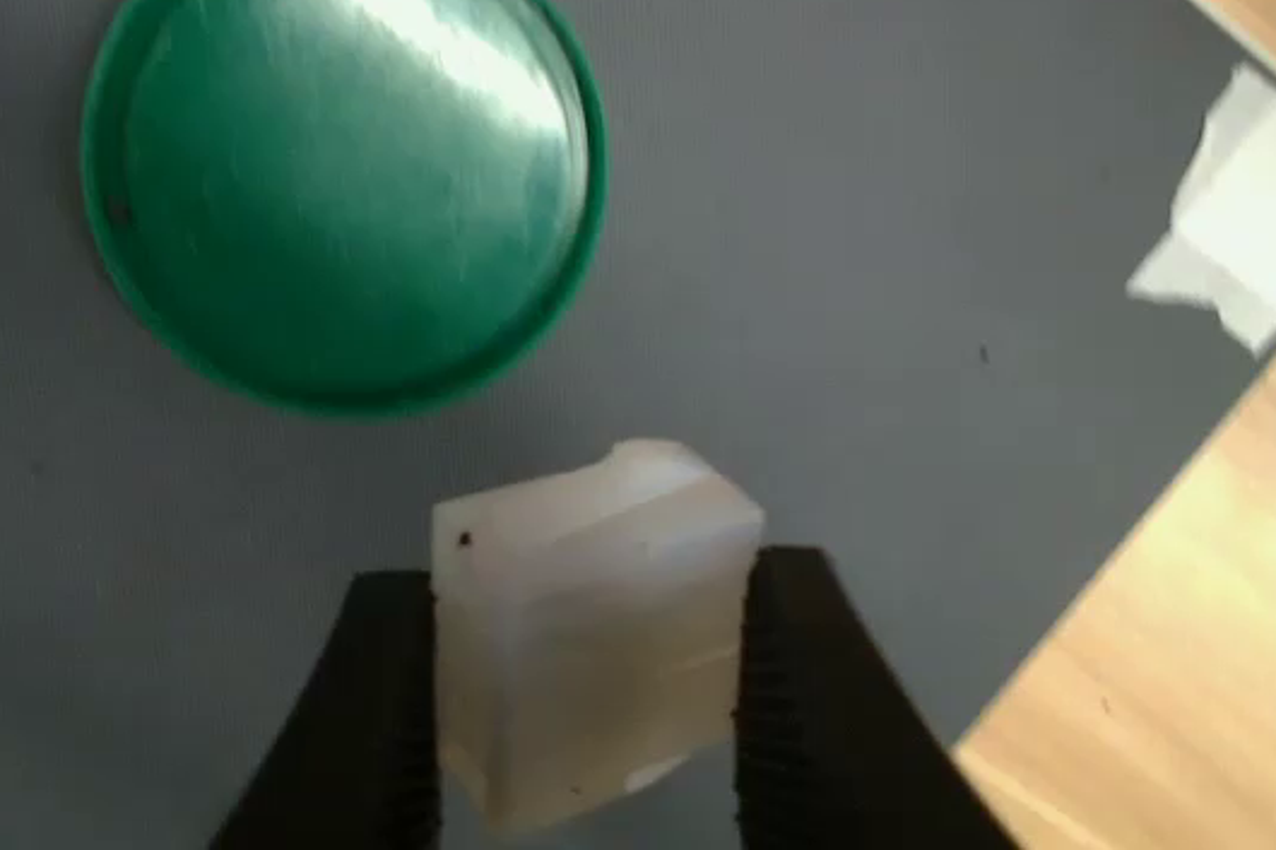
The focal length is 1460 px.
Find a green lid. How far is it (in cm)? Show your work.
Pixel: (343, 140)
Endpoints: (83, 156), (603, 156)
Size in pixels = 603 - 83 = 520 px
Real size ≈ 8.7 cm
Distance = focal length * real size / size in pixels = 1460 * 8.7 / 520 = 24.4 cm
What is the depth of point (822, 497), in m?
0.275
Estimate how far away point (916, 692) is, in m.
0.286
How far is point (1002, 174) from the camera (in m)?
0.265
